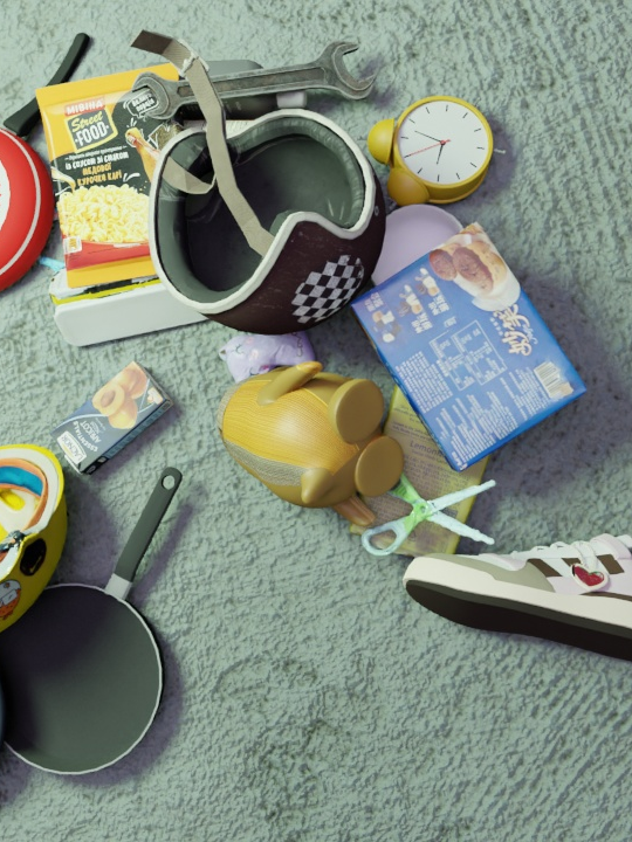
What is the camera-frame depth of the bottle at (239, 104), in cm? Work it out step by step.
Opposite edges: (179, 117), (305, 96)
Real span parallel to the image plane ~ 14.5 cm
Span in the image = sqrt((305 - 179)**2 + (117 - 96)**2) = 128 px
Focal length ~ 1070 px
Distance = focal length * real span / span in the image = 1070 * 14.5 / 128 = 121.2 cm
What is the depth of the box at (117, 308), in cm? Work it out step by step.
Opposite edges: (64, 340), (200, 313)
Real span parallel to the image plane ~ 15.7 cm
Span in the image = sqrt((200 - 64)**2 + (340 - 313)**2) = 139 px
Distance = focal length * real span / span in the image = 1070 * 15.7 / 139 = 120.9 cm
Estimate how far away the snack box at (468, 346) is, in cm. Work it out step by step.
Opposite edges: (414, 261), (525, 431)
Real span parallel to the image plane ~ 20.8 cm
Span in the image = sqrt((525 - 414)**2 + (431 - 261)**2) = 203 px
Distance = focal length * real span / span in the image = 1070 * 20.8 / 203 = 109.6 cm
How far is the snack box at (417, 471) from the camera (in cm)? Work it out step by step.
Opposite edges: (410, 404), (372, 544)
Real span parallel to the image plane ~ 15.7 cm
Span in the image = sqrt((410 - 372)**2 + (544 - 404)**2) = 145 px
Distance = focal length * real span / span in the image = 1070 * 15.7 / 145 = 115.9 cm
